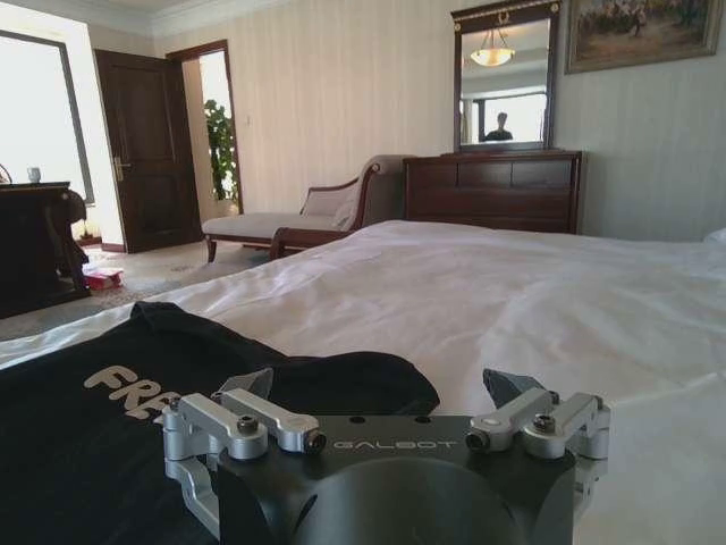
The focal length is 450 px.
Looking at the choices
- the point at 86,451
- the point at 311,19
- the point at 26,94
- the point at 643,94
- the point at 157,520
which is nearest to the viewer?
the point at 157,520

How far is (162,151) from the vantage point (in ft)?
15.954

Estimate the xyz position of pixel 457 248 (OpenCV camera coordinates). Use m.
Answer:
(0.254, -0.071, 1.128)

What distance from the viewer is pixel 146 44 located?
4773 mm

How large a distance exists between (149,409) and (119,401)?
38 mm

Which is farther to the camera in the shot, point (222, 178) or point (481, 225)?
point (222, 178)

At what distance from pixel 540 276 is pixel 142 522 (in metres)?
0.761

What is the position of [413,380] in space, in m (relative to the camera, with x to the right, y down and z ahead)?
(0.058, 0.108, 0.460)

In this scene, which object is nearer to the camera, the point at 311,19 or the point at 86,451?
the point at 86,451

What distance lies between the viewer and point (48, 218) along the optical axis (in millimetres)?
3092

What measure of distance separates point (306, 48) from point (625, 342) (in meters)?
4.055

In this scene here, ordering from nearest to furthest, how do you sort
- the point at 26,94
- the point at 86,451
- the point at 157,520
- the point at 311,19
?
1. the point at 157,520
2. the point at 86,451
3. the point at 311,19
4. the point at 26,94

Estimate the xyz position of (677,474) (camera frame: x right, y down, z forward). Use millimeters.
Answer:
(246, 152, 338)

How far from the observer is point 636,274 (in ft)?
2.735

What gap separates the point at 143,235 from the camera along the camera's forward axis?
4.790 meters

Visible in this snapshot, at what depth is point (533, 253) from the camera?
3.478 ft

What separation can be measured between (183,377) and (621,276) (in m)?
0.757

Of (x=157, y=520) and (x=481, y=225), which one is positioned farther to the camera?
(x=481, y=225)

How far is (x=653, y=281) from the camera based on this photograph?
783 mm

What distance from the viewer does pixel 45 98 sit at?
4.556 m

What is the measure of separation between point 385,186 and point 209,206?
114.18 inches

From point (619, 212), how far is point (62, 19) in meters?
5.144

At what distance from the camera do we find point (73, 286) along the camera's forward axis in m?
3.184
